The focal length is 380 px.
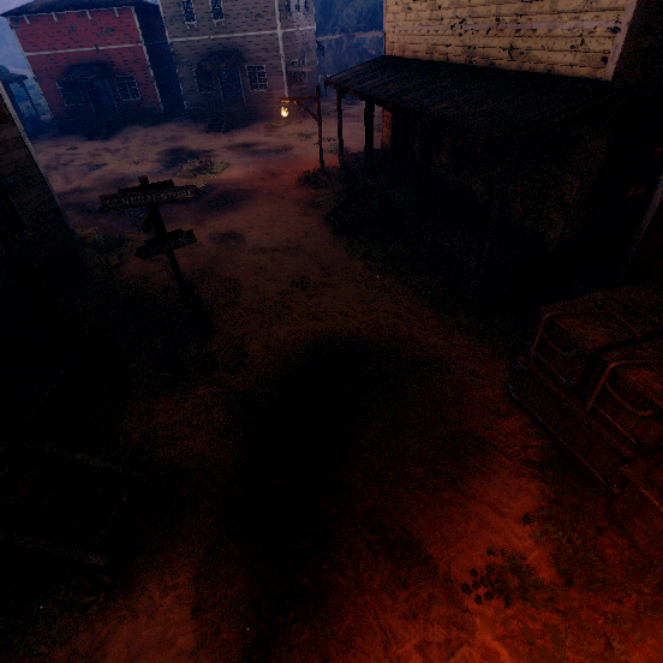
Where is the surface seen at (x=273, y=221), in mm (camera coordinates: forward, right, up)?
(13298, -2055, 3867)

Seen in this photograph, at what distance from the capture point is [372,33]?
125 ft

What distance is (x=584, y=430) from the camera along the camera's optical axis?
18.0ft

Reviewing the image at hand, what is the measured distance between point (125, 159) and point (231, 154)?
20.0ft

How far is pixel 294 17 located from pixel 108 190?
61.0 feet

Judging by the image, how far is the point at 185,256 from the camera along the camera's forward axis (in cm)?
1170

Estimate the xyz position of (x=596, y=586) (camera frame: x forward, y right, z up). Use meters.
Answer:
(4.52, 3.01, -2.90)

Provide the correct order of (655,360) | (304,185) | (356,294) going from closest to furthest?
(655,360) < (356,294) < (304,185)

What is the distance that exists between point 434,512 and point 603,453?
2420 mm

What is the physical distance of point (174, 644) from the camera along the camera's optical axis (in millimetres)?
4411

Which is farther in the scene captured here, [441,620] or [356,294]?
[356,294]

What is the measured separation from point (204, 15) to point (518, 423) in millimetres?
29972

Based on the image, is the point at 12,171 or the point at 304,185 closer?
the point at 12,171

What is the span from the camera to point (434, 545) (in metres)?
5.05

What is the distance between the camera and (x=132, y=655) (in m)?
4.37

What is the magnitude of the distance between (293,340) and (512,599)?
18.3ft

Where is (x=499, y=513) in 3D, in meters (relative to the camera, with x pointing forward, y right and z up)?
(5.32, 2.26, -2.45)

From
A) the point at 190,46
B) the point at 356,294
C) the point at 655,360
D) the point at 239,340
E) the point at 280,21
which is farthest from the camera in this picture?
the point at 190,46

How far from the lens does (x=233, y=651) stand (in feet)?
14.3

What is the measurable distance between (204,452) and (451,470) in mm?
3878

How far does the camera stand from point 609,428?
515 centimetres

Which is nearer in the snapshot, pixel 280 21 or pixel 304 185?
pixel 304 185

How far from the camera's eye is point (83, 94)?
2672 cm
